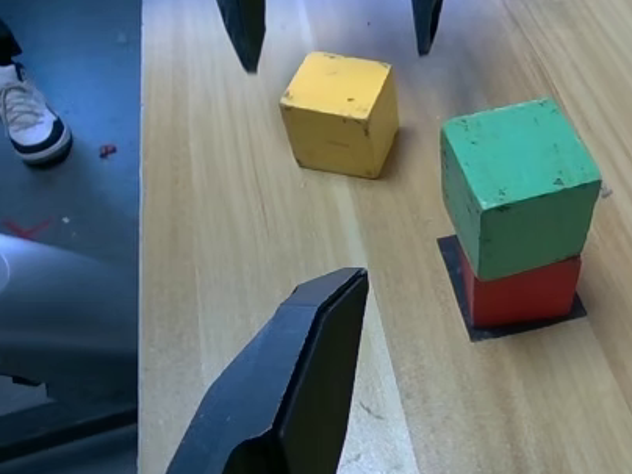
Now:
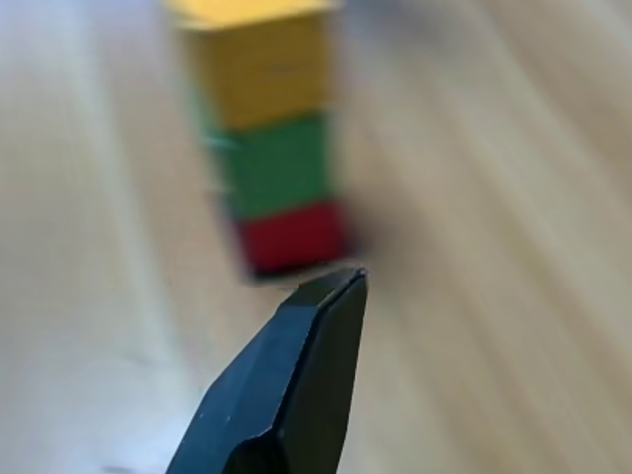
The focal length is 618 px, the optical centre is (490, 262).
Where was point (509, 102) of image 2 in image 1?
out of view
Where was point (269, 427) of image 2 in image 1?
on the gripper
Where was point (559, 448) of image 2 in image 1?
out of view
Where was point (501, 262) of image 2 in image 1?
out of view
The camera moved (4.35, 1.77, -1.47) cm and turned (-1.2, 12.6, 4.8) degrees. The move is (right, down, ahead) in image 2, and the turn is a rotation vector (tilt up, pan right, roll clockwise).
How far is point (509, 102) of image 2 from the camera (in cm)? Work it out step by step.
In image 1: out of view, so can't triangulate
Depth by eye ≈ 34.1 cm
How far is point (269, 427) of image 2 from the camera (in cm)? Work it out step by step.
In image 1: it moves with the camera, so can't triangulate
Depth by eye ≈ 7.8 cm
